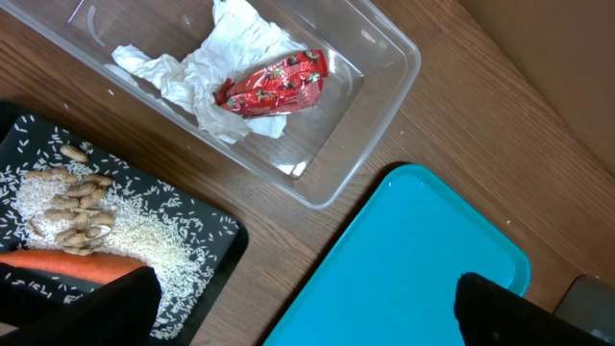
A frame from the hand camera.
How broad is the red wrapper?
A) 0.025 m
B) 0.013 m
C) 0.048 m
D) 0.007 m
C

If you measured the red wrapper with a tape, what would you get along its longest side?
A) 0.052 m
B) 0.164 m
C) 0.112 m
D) 0.076 m
C

Depth estimate for the black tray at (x=210, y=238), please.
A) 1.682 m
B) 0.362 m
C) 3.627 m
D) 0.780 m
B

Figure out whether the teal serving tray at (x=422, y=259) or the carrot is nearer the camera.
A) the teal serving tray
B) the carrot
B

